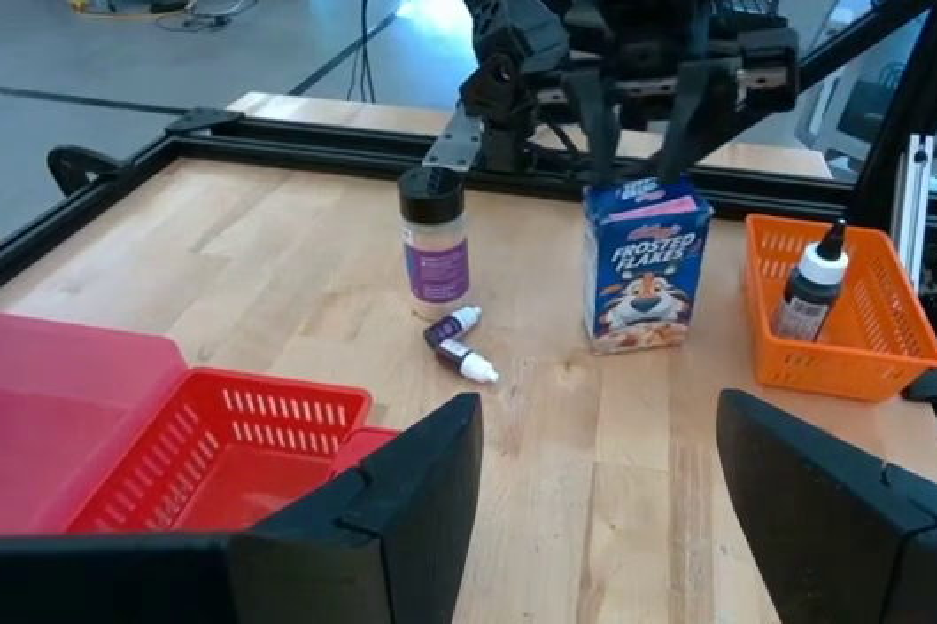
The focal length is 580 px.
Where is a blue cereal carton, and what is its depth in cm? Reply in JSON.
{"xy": [647, 217], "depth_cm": 35.1}
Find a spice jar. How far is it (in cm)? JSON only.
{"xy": [429, 187], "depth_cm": 38.5}
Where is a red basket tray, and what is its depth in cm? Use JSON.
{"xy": [232, 454], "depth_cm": 34.8}
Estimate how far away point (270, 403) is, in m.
0.33
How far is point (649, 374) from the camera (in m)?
0.42
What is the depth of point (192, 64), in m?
2.99
